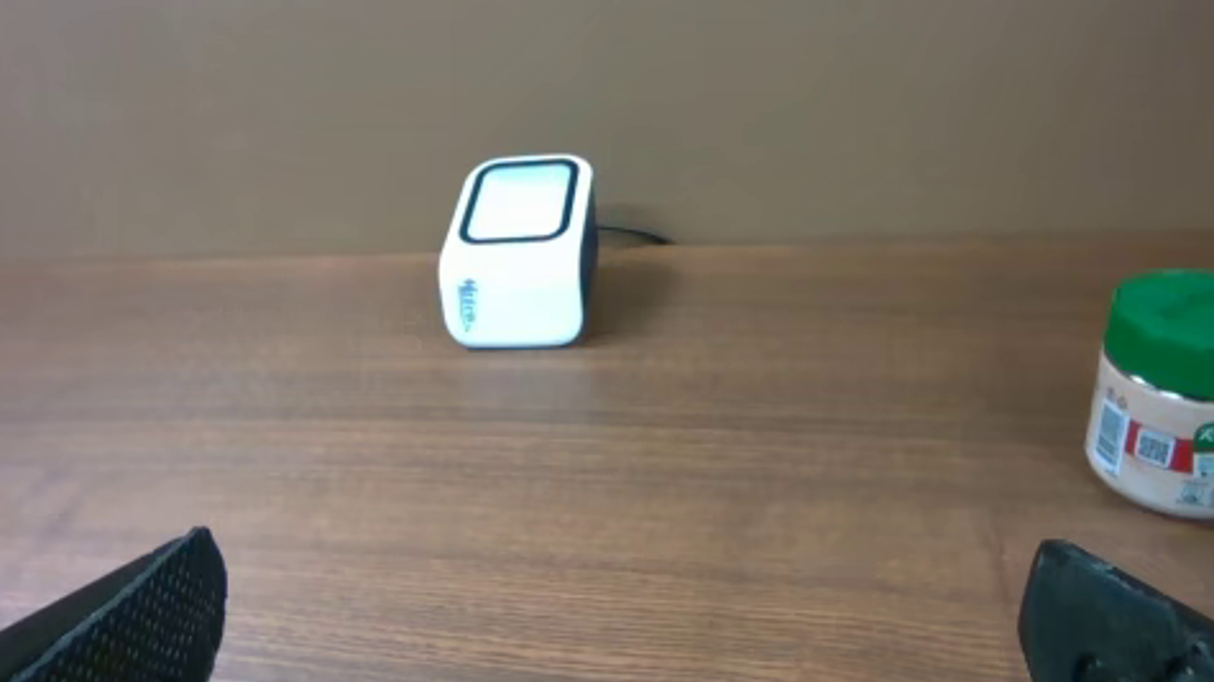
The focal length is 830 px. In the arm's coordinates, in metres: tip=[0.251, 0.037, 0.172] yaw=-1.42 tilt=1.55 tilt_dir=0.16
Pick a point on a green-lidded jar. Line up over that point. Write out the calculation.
Green-lidded jar: pixel (1197, 394)
Where the gripper would land: below the image
Gap right in the image ≈ 0.202 m
Gap up in the image ≈ 0.191 m
Image right, in the arm's axes = (cos(yaw), sin(yaw)) = (cos(-1.42), sin(-1.42)) = (0.150, -0.989)
Image up, in the arm's axes = (-sin(yaw), cos(yaw)) = (0.989, 0.150)
Move = gap right × image right + gap up × image up = 0.202 × (0.150, -0.989) + 0.191 × (0.989, 0.150) = (0.219, -0.171) m
Goal = tip + move = (0.251, 0.037) + (0.219, -0.171) = (0.470, -0.134) m
Distance to move = √(0.219² + (-0.171)²) = 0.278 m
Lined up before moving (within 0.02 m)? 0.278 ≥ 0.02, so no
